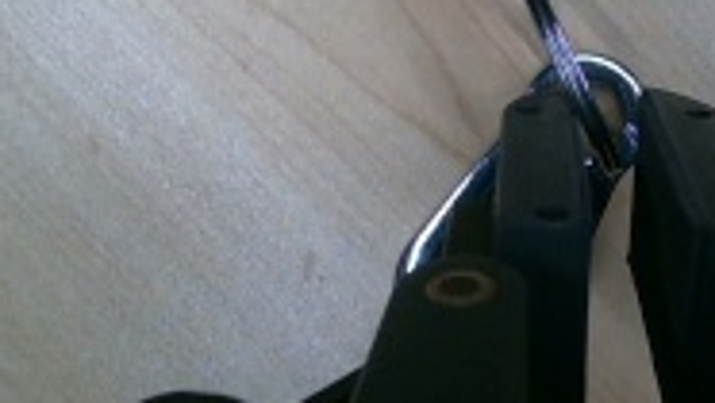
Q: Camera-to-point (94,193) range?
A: around 5.1 in
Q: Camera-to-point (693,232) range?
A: around 2.8 in
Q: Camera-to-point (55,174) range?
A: around 5.1 in
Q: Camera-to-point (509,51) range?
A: around 4.6 in
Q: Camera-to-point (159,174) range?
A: around 5.0 in
